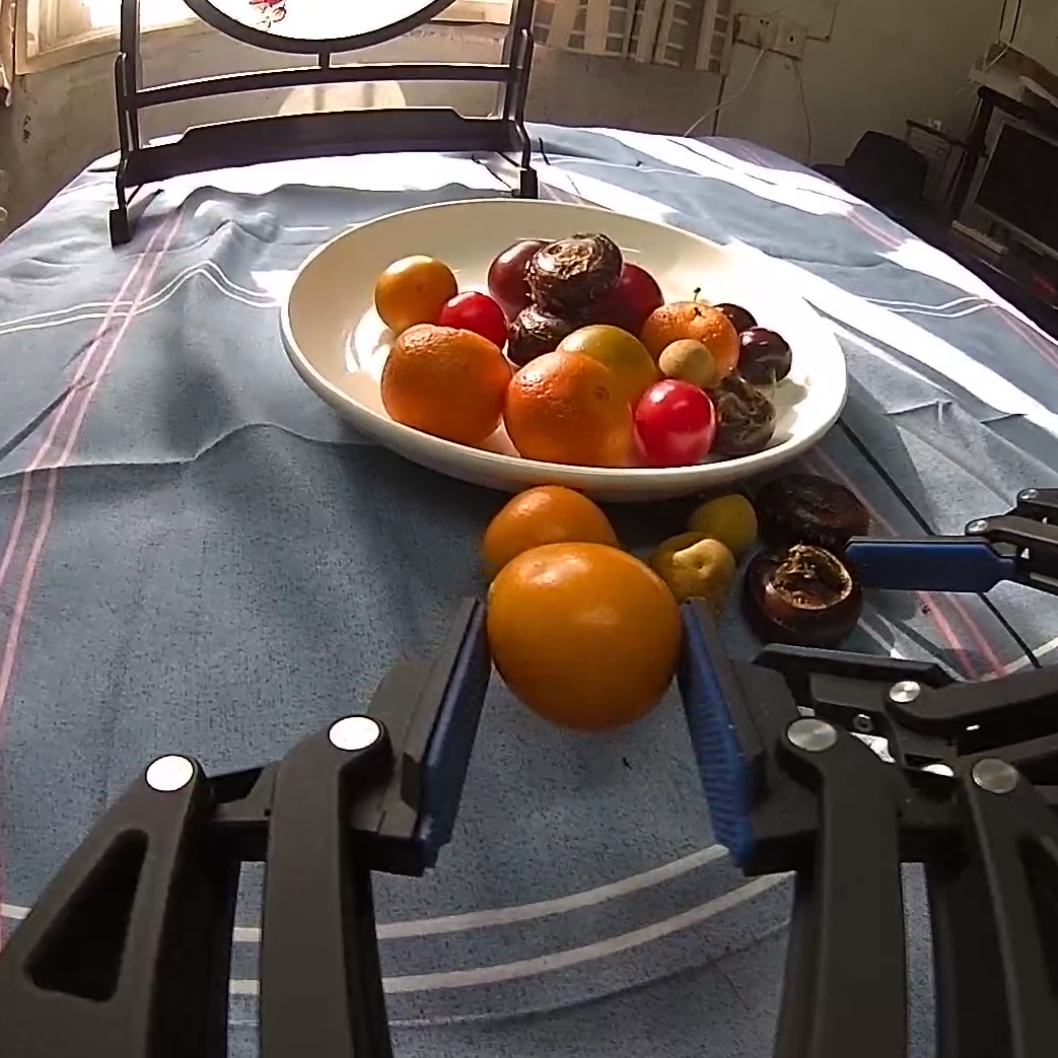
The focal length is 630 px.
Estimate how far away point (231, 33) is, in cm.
34.2
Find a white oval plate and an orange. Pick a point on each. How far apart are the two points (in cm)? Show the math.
White oval plate: at (336, 339), depth ≈ 25.4 cm
Orange: at (584, 628), depth ≈ 10.4 cm
Offset across the image ≈ 13.5 cm
Depth offset = 25.4 - 10.4 = 15.0 cm
Straight-line distance = sqrt(offset across the image^2 + depth offset^2) = sqrt(13.5^2 + 15.0^2) = 20.2 cm
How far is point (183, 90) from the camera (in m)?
0.36
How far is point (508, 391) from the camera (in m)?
0.20
